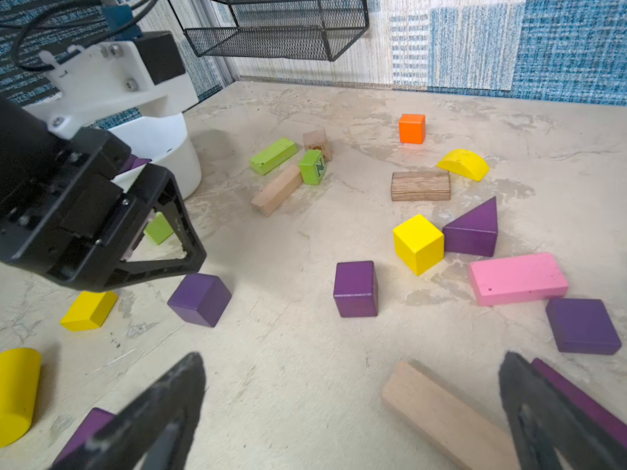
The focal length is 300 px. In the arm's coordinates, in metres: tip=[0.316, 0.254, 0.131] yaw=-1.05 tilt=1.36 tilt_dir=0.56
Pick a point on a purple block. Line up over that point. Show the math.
Purple block: pixel (356, 287)
Spot straight below the gripper: below the image
Gap right in the image: about -0.014 m
Gap up in the image: about 0.094 m
Image right, in the arm's axes = (cos(yaw), sin(yaw)) = (cos(-1.05), sin(-1.05)) = (0.498, -0.867)
Image up, in the arm's axes = (-sin(yaw), cos(yaw)) = (0.867, 0.498)
Move = gap right * image right + gap up * image up = -0.014 * (0.498, -0.867) + 0.094 * (0.867, 0.498) = (0.075, 0.059) m
Goal = tip + move = (0.316, 0.254) + (0.075, 0.059) = (0.391, 0.313) m
Distance to move = sqrt(0.075^2 + 0.059^2) = 0.095 m
Lined up already (within 0.02 m)? 0.095 >= 0.02, so no
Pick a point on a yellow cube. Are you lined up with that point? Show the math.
Yellow cube: pixel (418, 239)
Spot straight below the gripper: below the image
Gap right in the image: about 0.037 m
Gap up in the image: about 0.131 m
Image right, in the arm's axes = (cos(yaw), sin(yaw)) = (cos(-1.05), sin(-1.05)) = (0.498, -0.867)
Image up, in the arm's axes = (-sin(yaw), cos(yaw)) = (0.867, 0.498)
Move = gap right * image right + gap up * image up = 0.037 * (0.498, -0.867) + 0.131 * (0.867, 0.498) = (0.132, 0.033) m
Goal = tip + move = (0.316, 0.254) + (0.132, 0.033) = (0.448, 0.287) m
Distance to move = sqrt(0.132^2 + 0.033^2) = 0.136 m
Lined up (within 0.02 m)? 0.136 >= 0.02, so no
